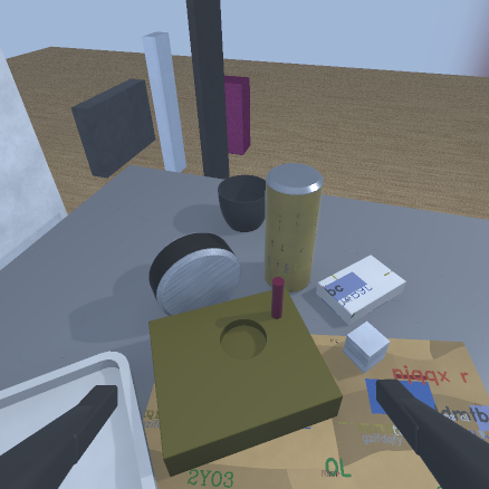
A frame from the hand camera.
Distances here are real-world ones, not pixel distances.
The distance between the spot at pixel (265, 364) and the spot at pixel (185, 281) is 4 in.
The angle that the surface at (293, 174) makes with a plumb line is 90 degrees.
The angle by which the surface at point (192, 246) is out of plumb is 89 degrees.
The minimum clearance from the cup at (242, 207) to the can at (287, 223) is 2 in.
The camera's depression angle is 41 degrees.
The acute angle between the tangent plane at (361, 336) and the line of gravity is 90 degrees.
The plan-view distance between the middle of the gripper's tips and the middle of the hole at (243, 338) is 4 in.
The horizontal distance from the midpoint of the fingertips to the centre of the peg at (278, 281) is 5 in.
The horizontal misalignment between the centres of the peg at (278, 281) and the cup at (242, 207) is 7 in.
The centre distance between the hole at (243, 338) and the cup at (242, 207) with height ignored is 8 in.
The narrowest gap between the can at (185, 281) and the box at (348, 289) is 3 in.
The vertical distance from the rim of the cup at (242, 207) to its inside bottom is 2 in.
